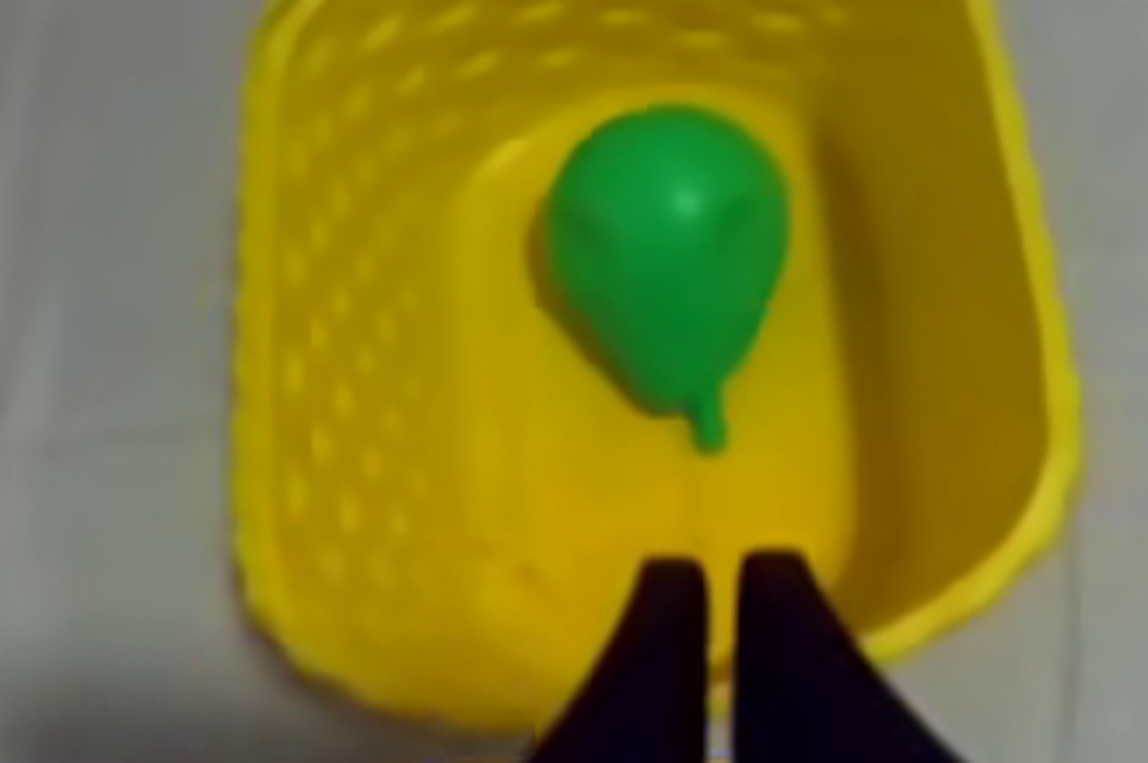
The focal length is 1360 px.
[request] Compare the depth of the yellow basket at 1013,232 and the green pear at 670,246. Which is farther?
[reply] The green pear
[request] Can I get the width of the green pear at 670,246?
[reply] Approx. 7.0 centimeters
